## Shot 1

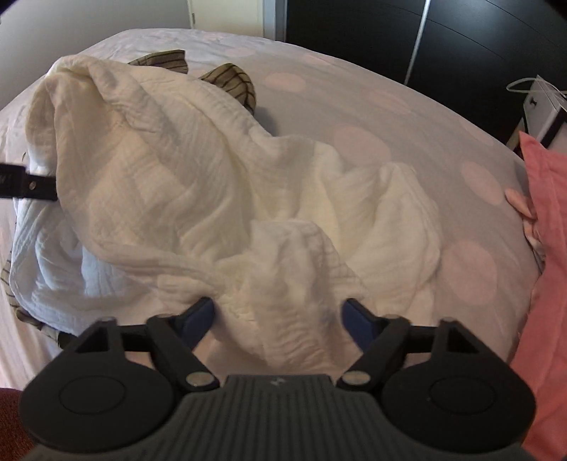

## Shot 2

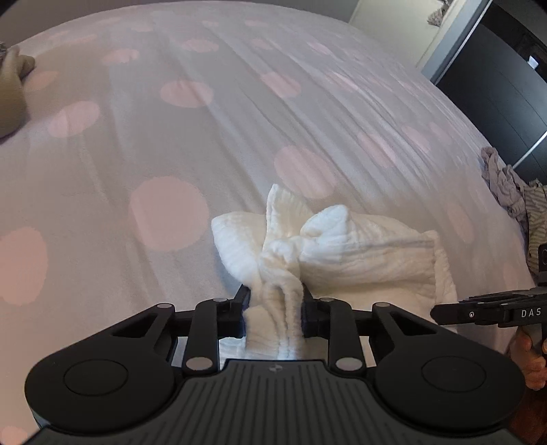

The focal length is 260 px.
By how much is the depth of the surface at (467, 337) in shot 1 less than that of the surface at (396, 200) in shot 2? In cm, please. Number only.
22.7
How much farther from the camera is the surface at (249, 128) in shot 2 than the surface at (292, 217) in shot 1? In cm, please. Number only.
8.2
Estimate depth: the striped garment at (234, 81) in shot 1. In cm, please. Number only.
24.7
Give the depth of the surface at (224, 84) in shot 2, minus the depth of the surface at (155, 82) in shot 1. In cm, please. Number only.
14.6
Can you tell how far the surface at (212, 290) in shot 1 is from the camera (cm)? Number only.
13.6
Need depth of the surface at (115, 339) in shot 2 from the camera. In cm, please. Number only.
6.0
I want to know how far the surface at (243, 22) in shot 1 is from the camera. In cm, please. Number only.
141.4
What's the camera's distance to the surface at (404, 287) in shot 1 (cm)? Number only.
16.2
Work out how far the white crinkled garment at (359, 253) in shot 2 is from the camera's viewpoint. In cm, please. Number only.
13.6
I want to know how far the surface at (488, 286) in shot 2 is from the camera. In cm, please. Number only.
28.1
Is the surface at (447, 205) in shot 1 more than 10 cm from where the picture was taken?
Yes
